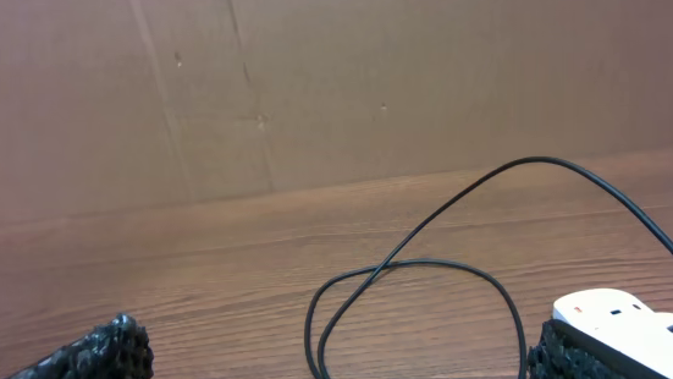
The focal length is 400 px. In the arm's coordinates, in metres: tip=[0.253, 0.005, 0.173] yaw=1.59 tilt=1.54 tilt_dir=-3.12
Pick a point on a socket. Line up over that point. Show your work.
Socket: at (621, 307)
Spot straight below the gripper: below the image
Error right in the image ~ 0.182 m
Error up in the image ~ 0.158 m
Image right, in the arm's axes = (cos(yaw), sin(yaw)) = (cos(1.59), sin(1.59)) = (-0.019, 1.000)
Image up, in the arm's axes = (-sin(yaw), cos(yaw)) = (-1.000, -0.019)
Move = error right * image right + error up * image up = 0.182 * (-0.019, 1.000) + 0.158 * (-1.000, -0.019) = (-0.161, 0.179) m
Goal = tip + move = (0.253, 0.005) + (-0.161, 0.179) = (0.092, 0.184) m
Length of the move = sqrt((-0.161)**2 + 0.179**2) = 0.241 m
Lined up already (within 0.02 m)? 0.241 >= 0.02, so no
